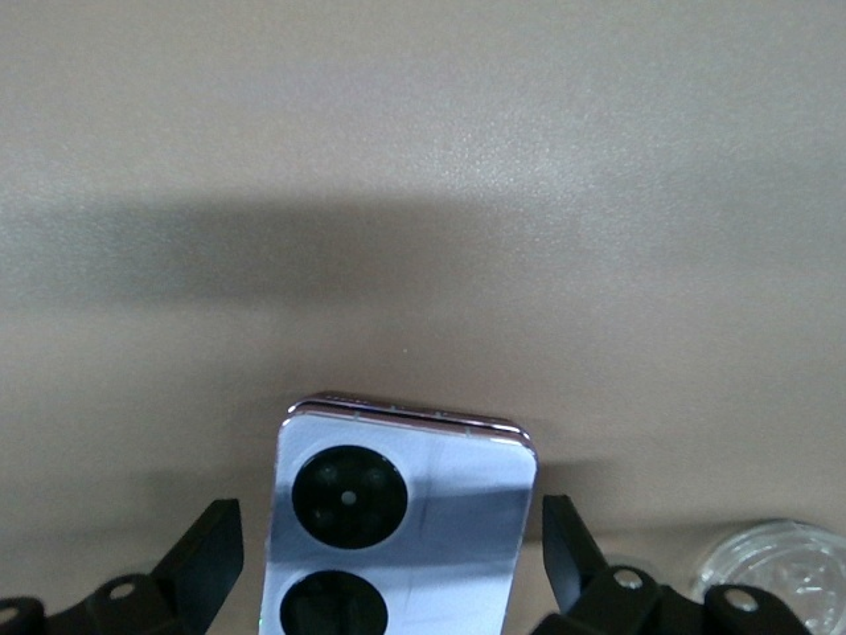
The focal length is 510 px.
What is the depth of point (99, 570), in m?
0.162
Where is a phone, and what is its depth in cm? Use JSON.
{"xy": [401, 502], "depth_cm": 14.5}
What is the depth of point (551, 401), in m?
0.154
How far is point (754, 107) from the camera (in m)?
0.140
